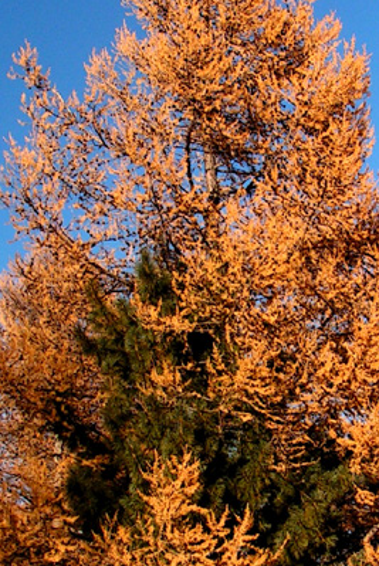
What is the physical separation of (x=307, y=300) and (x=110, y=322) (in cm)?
204

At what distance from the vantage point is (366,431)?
697 cm

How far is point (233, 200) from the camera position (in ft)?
28.3

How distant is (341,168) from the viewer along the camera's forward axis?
809 centimetres

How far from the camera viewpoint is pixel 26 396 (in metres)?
7.92

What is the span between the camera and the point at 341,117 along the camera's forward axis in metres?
9.06

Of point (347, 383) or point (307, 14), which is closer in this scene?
point (347, 383)

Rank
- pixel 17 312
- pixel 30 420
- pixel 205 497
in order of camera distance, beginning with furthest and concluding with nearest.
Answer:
pixel 17 312 → pixel 30 420 → pixel 205 497

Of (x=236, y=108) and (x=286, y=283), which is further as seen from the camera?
(x=236, y=108)

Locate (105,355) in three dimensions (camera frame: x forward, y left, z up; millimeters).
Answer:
(8240, 859, -750)

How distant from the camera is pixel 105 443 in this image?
27.1 feet

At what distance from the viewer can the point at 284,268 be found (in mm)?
7379

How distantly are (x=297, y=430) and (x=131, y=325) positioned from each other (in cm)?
205

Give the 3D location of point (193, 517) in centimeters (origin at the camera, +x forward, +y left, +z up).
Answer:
(680, -3, -204)

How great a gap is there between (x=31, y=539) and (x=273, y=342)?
2880 mm

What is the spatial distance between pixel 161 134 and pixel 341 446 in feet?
14.0

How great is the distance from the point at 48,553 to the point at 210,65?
5517 mm

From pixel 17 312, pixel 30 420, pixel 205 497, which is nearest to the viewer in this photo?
pixel 205 497

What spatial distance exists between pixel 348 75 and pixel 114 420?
14.8 feet

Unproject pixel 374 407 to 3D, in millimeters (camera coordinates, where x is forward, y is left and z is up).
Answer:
(7036, -1667, -1124)

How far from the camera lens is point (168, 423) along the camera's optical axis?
23.9 feet

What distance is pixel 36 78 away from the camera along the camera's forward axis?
31.2 ft

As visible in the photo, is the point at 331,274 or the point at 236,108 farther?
the point at 236,108
